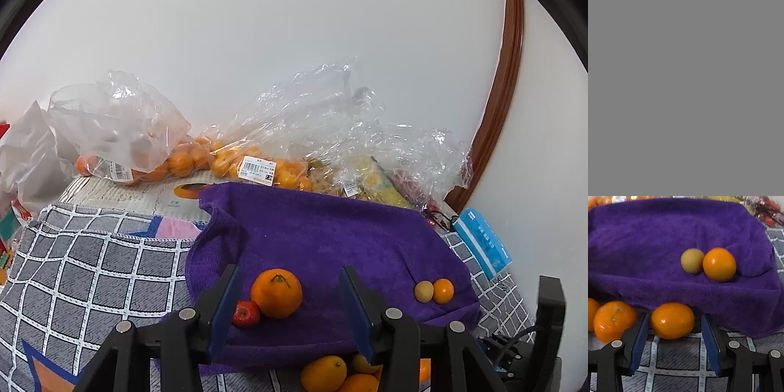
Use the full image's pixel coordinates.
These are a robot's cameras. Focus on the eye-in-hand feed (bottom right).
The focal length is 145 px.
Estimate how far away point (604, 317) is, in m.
0.107
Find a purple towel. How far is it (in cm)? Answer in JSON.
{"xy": [648, 233], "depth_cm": 22.4}
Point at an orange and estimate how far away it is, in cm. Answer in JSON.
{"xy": [672, 320], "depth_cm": 10.8}
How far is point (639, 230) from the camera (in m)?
0.234
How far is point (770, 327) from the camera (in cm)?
10.6
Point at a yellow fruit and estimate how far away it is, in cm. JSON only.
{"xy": [692, 260], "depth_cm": 15.0}
